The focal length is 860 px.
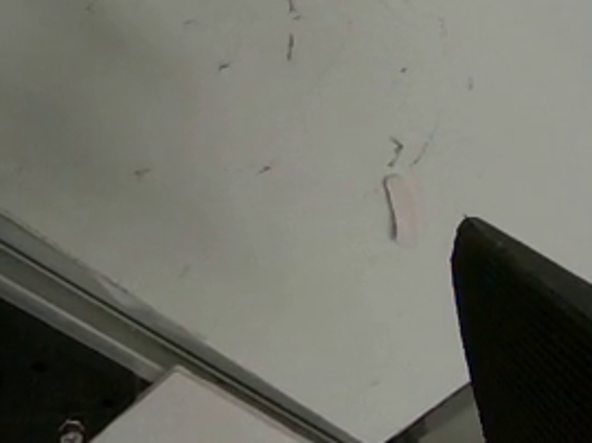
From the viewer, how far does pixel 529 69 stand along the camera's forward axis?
34.8 cm

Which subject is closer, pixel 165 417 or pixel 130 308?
pixel 130 308

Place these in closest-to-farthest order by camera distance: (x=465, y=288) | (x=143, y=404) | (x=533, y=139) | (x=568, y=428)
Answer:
(x=568, y=428)
(x=465, y=288)
(x=533, y=139)
(x=143, y=404)

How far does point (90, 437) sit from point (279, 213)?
150 millimetres

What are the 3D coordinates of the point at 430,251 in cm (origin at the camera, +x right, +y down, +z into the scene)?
(6.0, 1.3, 39.8)

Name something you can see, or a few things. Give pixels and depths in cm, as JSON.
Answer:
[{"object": "metal rail", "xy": [53, 279], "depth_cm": 36.1}]

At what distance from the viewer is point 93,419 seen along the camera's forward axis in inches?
16.15

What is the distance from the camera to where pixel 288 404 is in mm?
441

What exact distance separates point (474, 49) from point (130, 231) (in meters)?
0.16

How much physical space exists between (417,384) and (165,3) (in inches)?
9.73

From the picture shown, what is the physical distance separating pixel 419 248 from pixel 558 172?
69 mm

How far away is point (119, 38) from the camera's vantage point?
30.2 cm

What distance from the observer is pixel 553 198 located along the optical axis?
1.294ft

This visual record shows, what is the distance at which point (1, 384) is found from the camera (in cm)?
38.0

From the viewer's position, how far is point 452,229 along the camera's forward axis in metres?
0.39

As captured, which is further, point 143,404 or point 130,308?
point 143,404

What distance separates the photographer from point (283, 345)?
1.362 ft

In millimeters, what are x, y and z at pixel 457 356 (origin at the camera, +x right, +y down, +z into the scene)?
(80, 67, 446)
